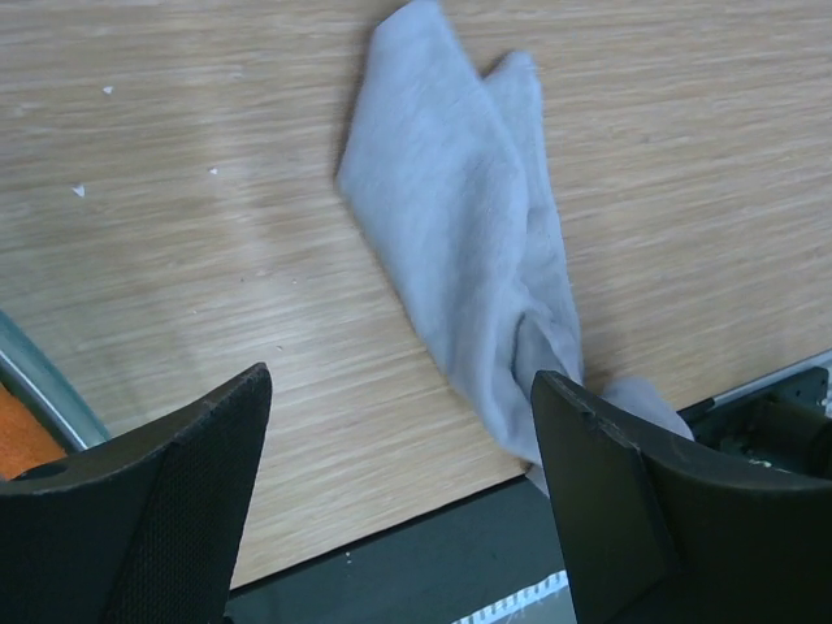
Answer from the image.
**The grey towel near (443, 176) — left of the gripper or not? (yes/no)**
no

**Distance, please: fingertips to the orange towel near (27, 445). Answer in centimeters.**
around 21.3 cm

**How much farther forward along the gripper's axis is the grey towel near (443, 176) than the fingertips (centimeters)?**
around 18.8 cm

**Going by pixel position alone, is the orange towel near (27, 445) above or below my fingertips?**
below

